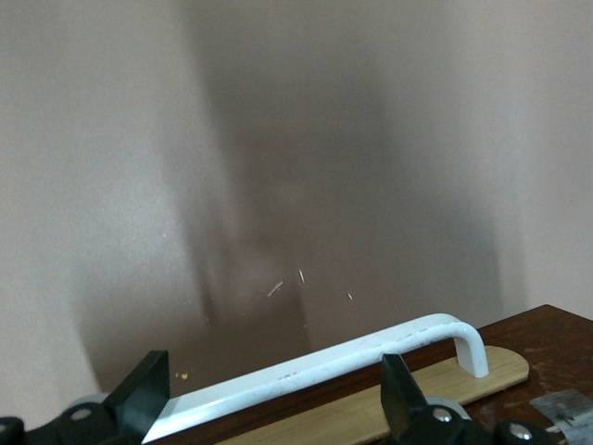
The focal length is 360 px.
How much space is there between your fingertips and the white handle? Tell me briefly.
About 31 millimeters from the white handle.
